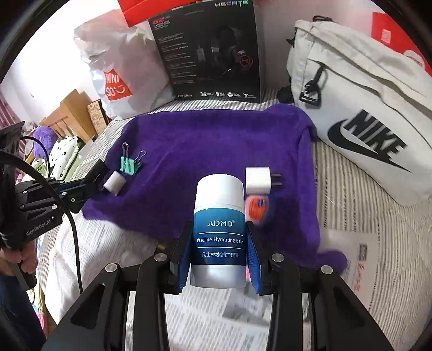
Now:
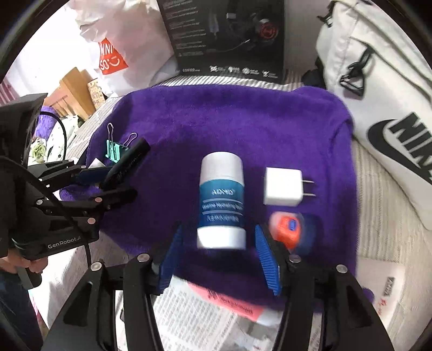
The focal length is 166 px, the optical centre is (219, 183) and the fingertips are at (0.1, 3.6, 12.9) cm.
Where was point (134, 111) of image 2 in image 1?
[140, 132]
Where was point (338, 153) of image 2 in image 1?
[302, 153]
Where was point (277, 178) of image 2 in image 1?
[253, 174]
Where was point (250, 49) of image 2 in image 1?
[232, 76]
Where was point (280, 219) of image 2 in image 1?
[252, 200]
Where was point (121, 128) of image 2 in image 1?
[132, 146]
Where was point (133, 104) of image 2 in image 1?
[139, 127]
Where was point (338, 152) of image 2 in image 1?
[302, 152]
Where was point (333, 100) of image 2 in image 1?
[297, 113]
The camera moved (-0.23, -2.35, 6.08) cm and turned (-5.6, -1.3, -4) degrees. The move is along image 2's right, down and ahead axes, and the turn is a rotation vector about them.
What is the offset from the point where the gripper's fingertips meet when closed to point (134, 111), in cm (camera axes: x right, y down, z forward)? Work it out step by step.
In image 1: (140, 132)
Lens distortion: too large to triangulate
Depth ~ 23.5 cm
Right of the camera ~ -14.5 cm
Down from the camera ~ -12.3 cm
From the fingertips = (right, down, depth) - fingertips = (-14.5, -12.3, 23.5) - (0.1, 3.6, 12.9) = (-14.6, -15.9, 10.6) cm
Is that point where the fingertips would close? no
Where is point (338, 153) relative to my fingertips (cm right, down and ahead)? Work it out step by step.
In image 1: (302, 153)
Lens distortion: too large to triangulate
Depth ~ 13.2 cm
Right of the camera ~ 11.7 cm
Down from the camera ~ -2.9 cm
From the fingertips = (right, down, depth) - fingertips = (11.7, -2.9, 13.2) - (0.1, 3.6, 12.9) = (11.6, -6.5, 0.3) cm
Is that point where the fingertips would close? no
